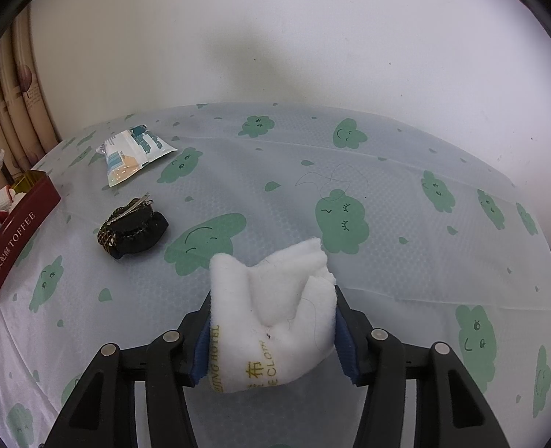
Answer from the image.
Are the camera and the point at (218, 364) more than 33 mm apart? Format: JSON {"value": true}
does the point at (252, 115) sit closer to the lens than the pale tablecloth located at (386, 213) does
Format: JSON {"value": false}
is the metal clip located at (129, 226) behind the point at (209, 143) depth-wise
Format: JSON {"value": false}
Guess how far the point at (254, 170) is from the lens. Answer in millimeters. Format: JSON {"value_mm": 216}
In the actual world, the point at (213, 180) is how far from the tissue pack located at (129, 154)? Answer in millimeters. Format: JSON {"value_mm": 132}
Tell me the distance from the camera to the tissue pack located at (129, 154). Answer in millimeters. Format: JSON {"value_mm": 227}
I'm trying to figure out how much farther back the point at (213, 180) is than the point at (305, 382). Any idea? Answer in millimeters. Format: JSON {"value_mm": 115}
Estimate the distance that separates the metal clip located at (129, 226) and the folded white hotel cloth located at (276, 308). Answer in millimeters. Format: JSON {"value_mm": 126}
